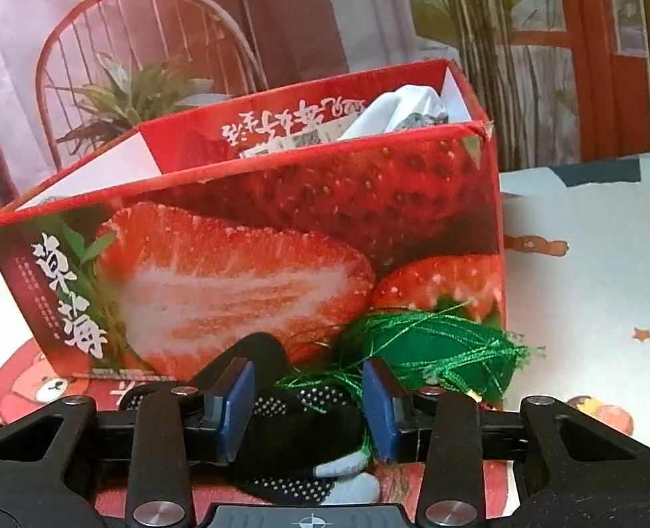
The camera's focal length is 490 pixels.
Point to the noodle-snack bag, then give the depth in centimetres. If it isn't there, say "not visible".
not visible
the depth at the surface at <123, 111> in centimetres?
Approx. 69.7 cm.
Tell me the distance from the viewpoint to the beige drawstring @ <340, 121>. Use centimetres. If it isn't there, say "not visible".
not visible
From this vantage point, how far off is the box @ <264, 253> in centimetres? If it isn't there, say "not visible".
Approx. 23.7 cm.
